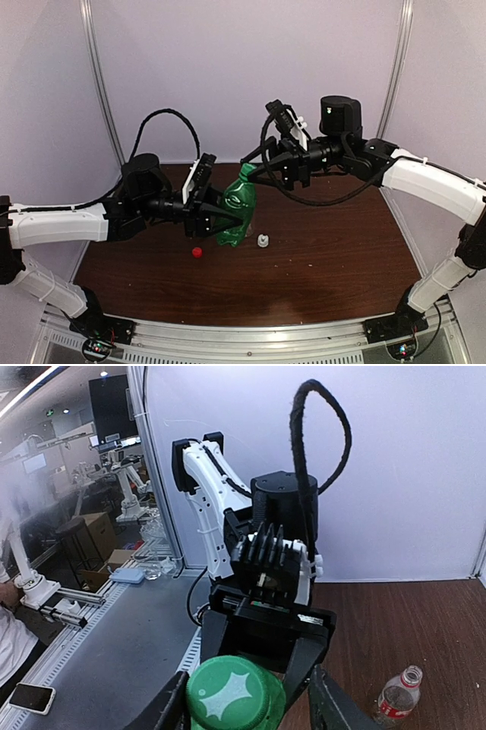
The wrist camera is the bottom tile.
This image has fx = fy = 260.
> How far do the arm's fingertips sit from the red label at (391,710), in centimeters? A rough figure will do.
35 centimeters.
